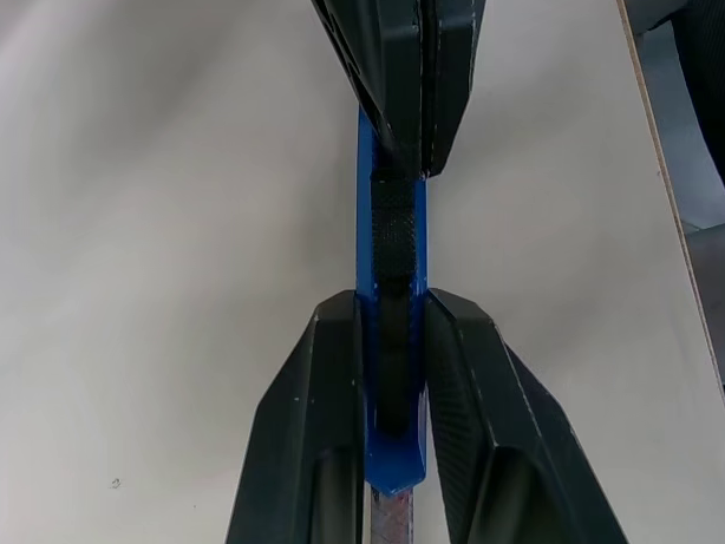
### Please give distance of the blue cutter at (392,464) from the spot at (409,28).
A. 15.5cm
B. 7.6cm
B.

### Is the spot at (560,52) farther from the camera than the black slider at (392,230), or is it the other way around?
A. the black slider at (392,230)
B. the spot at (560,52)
B.

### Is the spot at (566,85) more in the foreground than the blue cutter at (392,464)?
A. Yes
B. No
B.

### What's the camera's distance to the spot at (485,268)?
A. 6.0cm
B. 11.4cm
B.

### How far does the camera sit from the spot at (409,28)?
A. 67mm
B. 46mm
A.

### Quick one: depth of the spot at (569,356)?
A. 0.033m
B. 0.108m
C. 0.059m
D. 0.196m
B.

